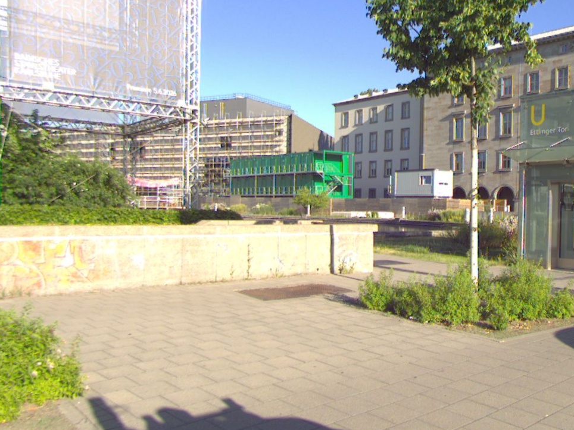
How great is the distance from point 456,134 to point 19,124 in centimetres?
6266

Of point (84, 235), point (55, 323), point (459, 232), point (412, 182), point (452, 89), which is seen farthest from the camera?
point (412, 182)

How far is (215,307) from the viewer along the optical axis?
25.4ft

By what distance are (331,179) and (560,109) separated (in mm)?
64706

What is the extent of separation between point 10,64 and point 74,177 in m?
2.85

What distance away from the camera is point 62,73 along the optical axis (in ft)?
49.7

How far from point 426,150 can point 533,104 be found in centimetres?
6374

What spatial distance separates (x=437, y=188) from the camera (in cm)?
6114

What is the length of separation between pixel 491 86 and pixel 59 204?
1158cm

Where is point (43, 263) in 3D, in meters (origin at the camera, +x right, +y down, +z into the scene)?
(-3.29, 0.65, 8.67)

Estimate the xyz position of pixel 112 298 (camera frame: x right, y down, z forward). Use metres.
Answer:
(-2.28, 1.08, 8.26)

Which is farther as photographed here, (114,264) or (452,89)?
(114,264)

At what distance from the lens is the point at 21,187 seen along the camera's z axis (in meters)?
15.7

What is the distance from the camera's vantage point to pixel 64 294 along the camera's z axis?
28.1 ft

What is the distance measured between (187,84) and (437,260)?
8.28 meters

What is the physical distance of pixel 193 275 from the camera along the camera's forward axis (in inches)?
389

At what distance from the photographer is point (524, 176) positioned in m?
14.4

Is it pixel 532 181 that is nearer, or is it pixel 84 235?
pixel 84 235

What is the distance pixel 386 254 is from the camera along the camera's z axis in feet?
51.2

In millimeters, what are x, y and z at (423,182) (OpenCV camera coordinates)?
(14779, -3406, 62349)

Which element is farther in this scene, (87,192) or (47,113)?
(47,113)

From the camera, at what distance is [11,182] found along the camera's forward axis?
52.4ft

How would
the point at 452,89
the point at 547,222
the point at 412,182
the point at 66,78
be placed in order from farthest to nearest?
the point at 412,182, the point at 66,78, the point at 547,222, the point at 452,89
